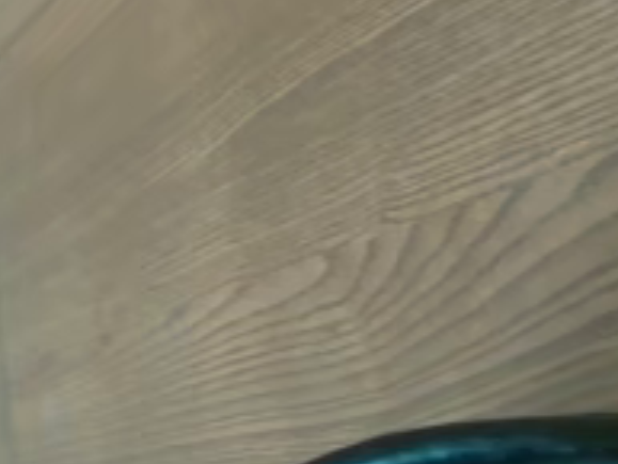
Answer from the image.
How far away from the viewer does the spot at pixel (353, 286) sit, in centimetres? Roughly 50.2 cm from the viewpoint.
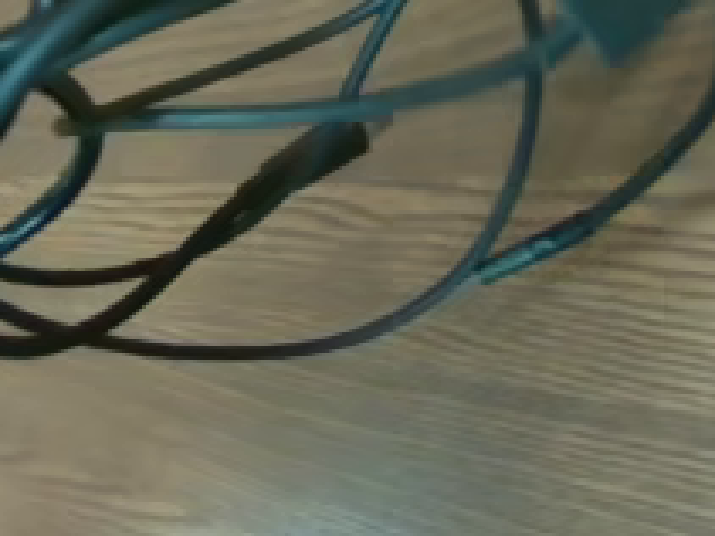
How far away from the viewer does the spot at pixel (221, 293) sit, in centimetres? Roughly 50.6 cm from the viewpoint.
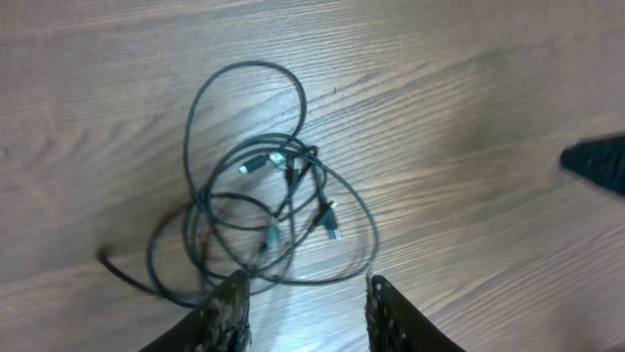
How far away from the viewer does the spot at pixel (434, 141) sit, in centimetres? Roughly 38.3 cm from the viewpoint.
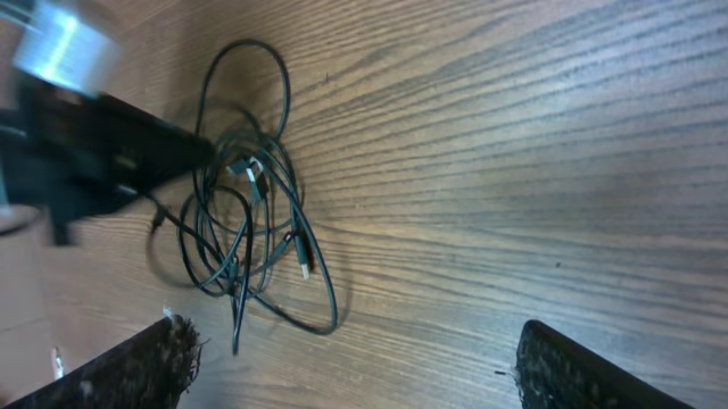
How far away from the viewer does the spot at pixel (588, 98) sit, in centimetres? Roughly 18.6 cm from the viewpoint.
